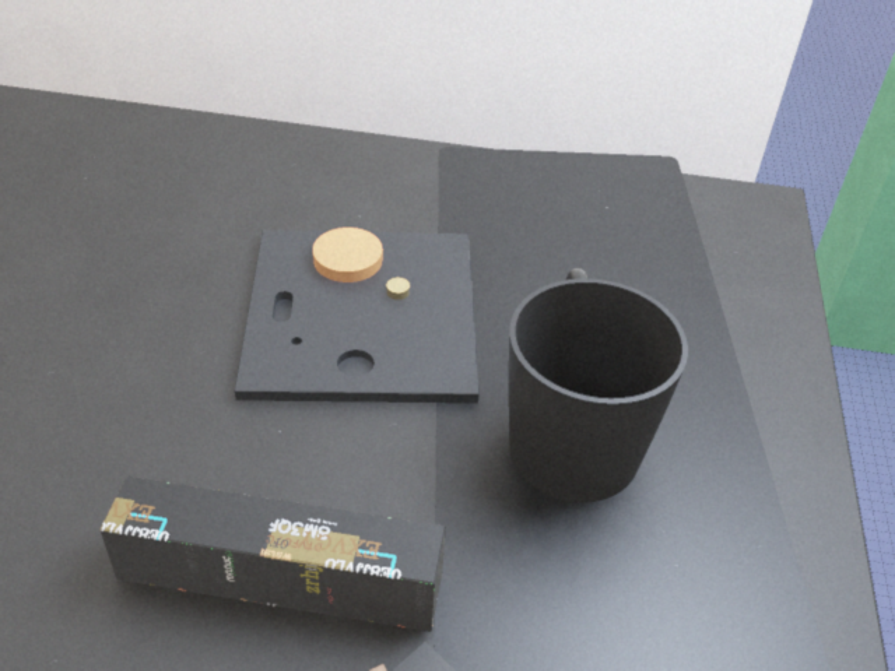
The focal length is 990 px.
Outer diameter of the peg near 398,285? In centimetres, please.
1.5 cm
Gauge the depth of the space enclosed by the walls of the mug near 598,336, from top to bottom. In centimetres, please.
9.0 cm
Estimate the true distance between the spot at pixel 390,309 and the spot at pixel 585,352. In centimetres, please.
14.2 cm
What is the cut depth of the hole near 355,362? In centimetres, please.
0.7 cm
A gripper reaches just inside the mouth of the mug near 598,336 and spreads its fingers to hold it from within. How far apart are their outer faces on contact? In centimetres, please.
9.0 cm
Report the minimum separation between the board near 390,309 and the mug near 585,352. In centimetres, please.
2.7 cm
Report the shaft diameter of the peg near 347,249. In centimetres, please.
4.8 cm
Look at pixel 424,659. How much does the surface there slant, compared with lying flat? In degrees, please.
0°
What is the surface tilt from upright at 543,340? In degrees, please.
5°
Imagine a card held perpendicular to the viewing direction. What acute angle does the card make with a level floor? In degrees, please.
46°
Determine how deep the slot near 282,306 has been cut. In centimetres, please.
0.8 cm
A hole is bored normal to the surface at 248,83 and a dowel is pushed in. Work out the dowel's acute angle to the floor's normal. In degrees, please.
90°
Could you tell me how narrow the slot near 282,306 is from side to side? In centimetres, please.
1.2 cm
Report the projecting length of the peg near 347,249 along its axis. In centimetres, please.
1.0 cm
